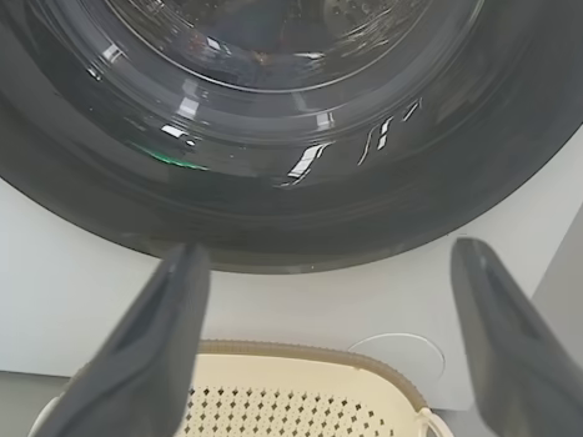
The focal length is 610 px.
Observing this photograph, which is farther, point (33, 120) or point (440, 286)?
point (440, 286)

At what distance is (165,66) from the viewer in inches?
17.15

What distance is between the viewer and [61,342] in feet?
1.88

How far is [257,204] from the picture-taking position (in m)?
0.43

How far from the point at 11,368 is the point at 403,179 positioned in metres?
0.41

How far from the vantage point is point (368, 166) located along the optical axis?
42.0 cm

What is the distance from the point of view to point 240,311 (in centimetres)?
54.8

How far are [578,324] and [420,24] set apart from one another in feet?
1.88

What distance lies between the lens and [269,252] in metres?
0.44

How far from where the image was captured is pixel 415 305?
0.55m

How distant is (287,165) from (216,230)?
6.7cm

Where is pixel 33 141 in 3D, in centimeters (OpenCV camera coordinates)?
(-16.3, -4.9, 39.9)

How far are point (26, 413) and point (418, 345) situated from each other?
1.189ft

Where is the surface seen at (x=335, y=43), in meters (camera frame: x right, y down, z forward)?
(0.032, -0.124, 0.426)

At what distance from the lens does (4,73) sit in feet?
1.23

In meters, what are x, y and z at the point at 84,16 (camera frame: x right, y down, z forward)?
(-0.139, -0.135, 0.411)

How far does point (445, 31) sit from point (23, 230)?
0.35 m

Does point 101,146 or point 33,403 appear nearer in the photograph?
point 101,146

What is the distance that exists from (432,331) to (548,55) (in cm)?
29.3

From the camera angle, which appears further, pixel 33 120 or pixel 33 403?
pixel 33 403

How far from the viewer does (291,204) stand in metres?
0.43
